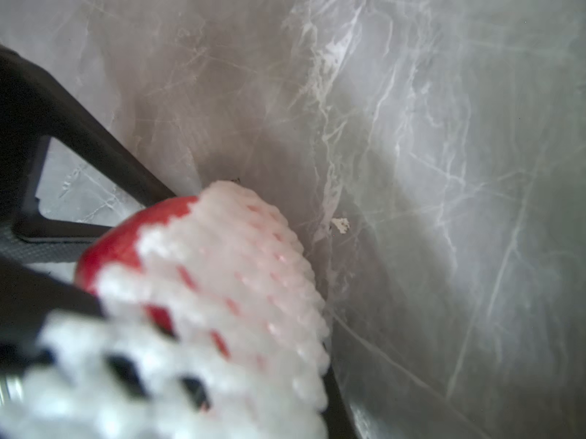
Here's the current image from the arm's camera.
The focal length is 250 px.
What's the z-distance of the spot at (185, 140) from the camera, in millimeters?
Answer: About 132mm
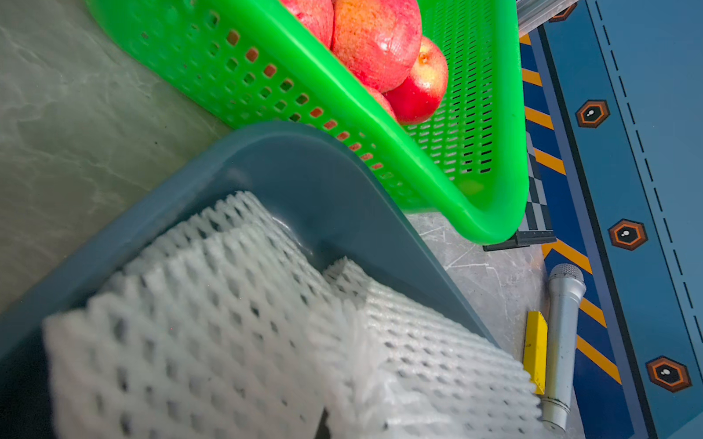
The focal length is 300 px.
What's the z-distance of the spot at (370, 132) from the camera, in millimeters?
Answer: About 97mm
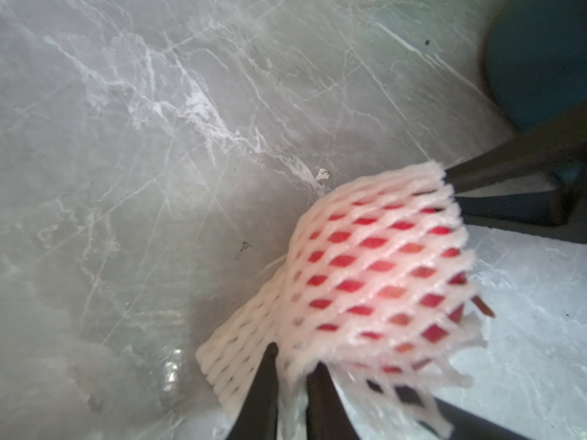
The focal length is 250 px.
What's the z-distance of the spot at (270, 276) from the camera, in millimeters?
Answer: About 121mm
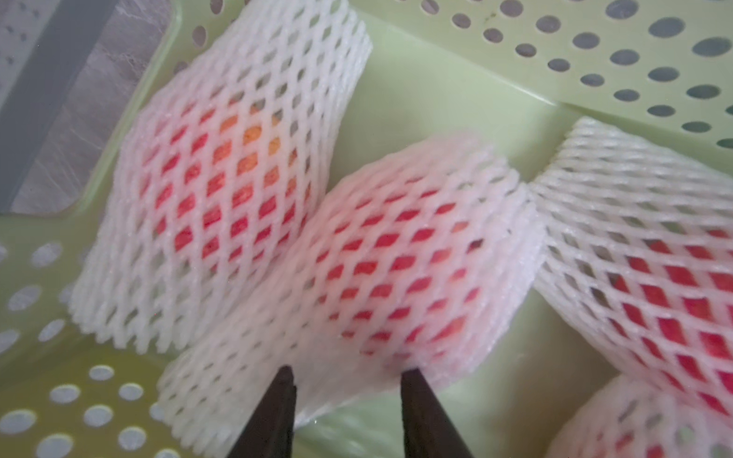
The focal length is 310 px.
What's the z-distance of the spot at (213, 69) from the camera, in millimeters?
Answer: About 97mm
